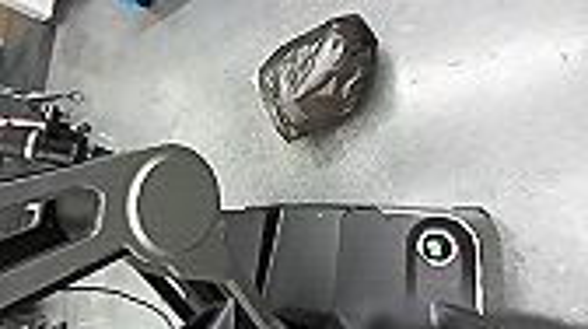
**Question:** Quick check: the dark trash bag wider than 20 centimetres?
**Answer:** yes

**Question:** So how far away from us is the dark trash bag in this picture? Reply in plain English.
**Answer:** The camera is 80.5 centimetres from the dark trash bag.

